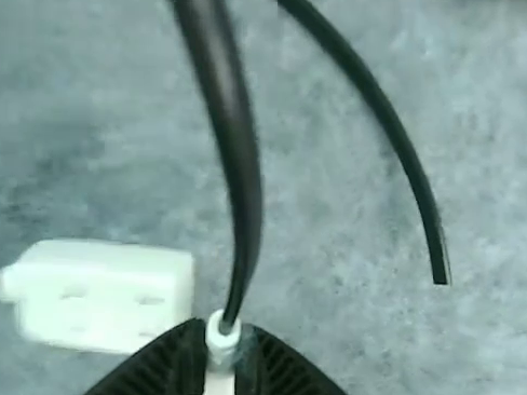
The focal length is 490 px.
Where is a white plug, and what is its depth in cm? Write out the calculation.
Position in the image: (83, 295)
Endpoints: (87, 349), (98, 240)
Apparent span = sqrt((98 - 87)^2 + (349 - 240)^2) = 110 px
Actual span ≈ 3.2 cm
Depth = focal length * actual span / apparent span = 490 * 3.2 / 110 = 14.3 cm
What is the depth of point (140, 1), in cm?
11.8
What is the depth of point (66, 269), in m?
0.134
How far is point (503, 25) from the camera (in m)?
0.122
